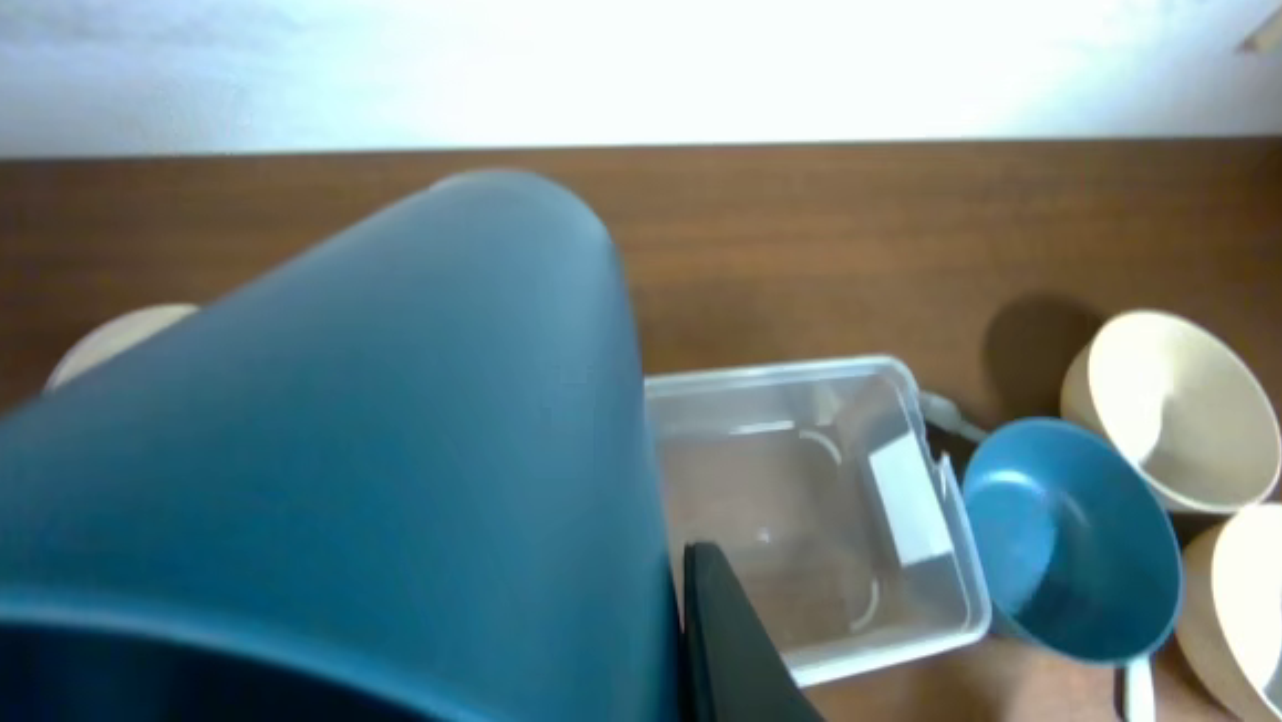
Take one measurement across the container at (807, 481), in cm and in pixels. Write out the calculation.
Actual size ≈ 18.7 cm
Opposite edges: (795, 363), (845, 676)
Size in the image = √((845 - 795)² + (676 - 363)²) = 317 px
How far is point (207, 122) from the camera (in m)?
0.545
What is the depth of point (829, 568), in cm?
52.1
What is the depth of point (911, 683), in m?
0.497
